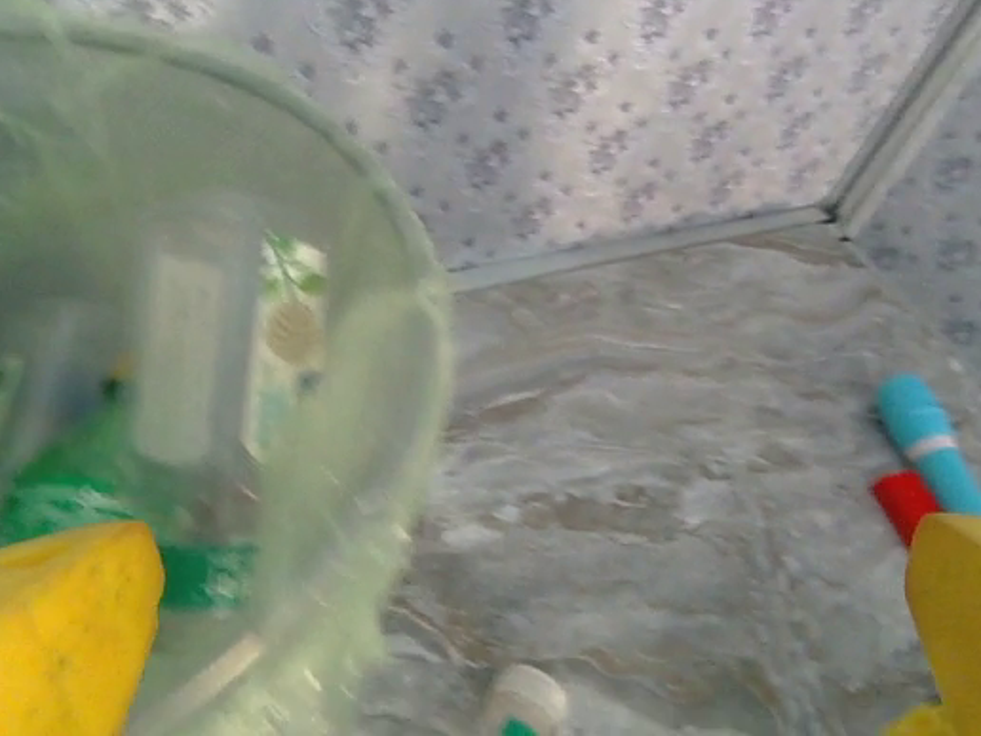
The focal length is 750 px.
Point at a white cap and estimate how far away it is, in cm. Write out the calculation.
Position in the image: (523, 697)
Opposite edges: (485, 700), (567, 700)
Apparent span = 567 − 485 = 82 px
Physical span ≈ 4.5 cm
Distance from the camera = focal length × physical span ÷ apparent span = 750 × 4.5 ÷ 82 = 41.2 cm
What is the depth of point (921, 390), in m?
0.61
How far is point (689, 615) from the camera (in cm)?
47.5
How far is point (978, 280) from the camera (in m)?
0.77
